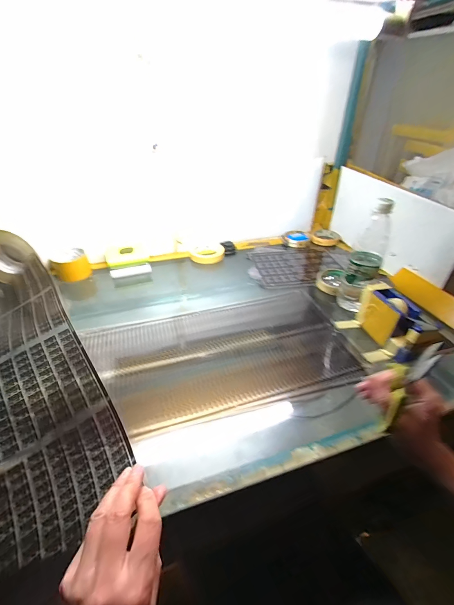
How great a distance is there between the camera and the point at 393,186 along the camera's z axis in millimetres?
663

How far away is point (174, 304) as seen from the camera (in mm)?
949

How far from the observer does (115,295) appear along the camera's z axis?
832 mm

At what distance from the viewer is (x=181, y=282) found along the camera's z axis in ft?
2.989

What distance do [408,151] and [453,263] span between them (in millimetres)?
464

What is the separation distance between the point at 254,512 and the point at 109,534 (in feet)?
1.250

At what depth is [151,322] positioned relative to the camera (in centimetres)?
62.7

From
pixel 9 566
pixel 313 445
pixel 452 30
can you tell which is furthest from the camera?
pixel 452 30

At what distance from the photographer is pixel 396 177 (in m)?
0.928

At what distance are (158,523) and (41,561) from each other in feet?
0.467

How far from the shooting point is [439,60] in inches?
31.39

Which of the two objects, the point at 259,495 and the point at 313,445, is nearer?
the point at 313,445

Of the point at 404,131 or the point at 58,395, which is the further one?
the point at 404,131

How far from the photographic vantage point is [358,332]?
23.45 inches

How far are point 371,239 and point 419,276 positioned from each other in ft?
0.726

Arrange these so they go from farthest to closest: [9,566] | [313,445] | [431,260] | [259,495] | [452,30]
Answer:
[452,30], [431,260], [259,495], [313,445], [9,566]

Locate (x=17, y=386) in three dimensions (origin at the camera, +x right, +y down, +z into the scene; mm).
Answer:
(-282, 113, 381)

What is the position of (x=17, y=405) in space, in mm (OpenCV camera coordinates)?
(-271, 133, 365)

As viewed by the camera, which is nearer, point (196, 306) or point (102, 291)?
point (102, 291)

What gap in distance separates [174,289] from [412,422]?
2.385 feet

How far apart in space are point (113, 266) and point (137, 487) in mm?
586

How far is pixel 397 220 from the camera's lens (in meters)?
0.674

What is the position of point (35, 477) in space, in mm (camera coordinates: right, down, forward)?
(-215, 197, 317)
